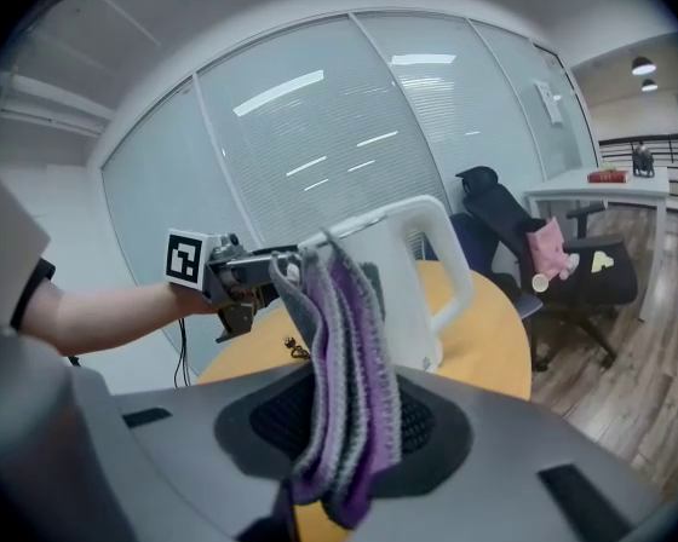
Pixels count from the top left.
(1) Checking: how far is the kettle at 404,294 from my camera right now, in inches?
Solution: 8.1 in, roughly.
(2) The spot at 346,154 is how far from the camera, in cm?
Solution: 86.5 cm or so.
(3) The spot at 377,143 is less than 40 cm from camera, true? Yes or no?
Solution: No.
